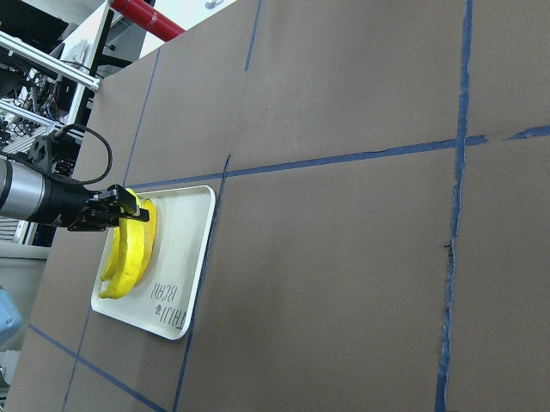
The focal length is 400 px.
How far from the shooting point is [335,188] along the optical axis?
20.29 inches

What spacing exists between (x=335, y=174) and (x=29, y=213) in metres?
0.425

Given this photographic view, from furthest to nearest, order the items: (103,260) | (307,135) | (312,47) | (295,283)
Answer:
1. (103,260)
2. (312,47)
3. (307,135)
4. (295,283)

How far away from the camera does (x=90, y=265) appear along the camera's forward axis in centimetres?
97.4

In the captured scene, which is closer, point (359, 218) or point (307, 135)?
point (359, 218)

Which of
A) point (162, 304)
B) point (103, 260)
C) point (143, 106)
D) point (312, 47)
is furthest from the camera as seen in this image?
point (143, 106)

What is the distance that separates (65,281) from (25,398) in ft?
1.032

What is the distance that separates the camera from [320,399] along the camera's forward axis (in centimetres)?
44.5

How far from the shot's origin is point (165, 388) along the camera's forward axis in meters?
0.640

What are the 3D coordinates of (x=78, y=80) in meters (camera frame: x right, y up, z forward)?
(-0.635, 0.401, 1.277)

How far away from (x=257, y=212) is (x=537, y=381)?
1.304 ft

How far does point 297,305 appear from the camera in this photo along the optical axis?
0.505 m

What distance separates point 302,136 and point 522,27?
0.960ft

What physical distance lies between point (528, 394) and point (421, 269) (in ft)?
0.444

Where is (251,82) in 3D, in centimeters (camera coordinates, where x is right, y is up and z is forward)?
(-4.5, 22.1, 71.9)

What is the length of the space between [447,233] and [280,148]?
293 millimetres

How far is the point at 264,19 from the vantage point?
0.746 m

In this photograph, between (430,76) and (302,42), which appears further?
(302,42)

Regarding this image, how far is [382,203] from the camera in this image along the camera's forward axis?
0.460 meters

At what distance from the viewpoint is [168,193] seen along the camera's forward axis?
799mm

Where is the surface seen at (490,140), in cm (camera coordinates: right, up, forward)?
(21.4, 6.4, 39.7)

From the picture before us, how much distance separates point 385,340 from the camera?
413 mm

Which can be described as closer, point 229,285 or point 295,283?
point 295,283
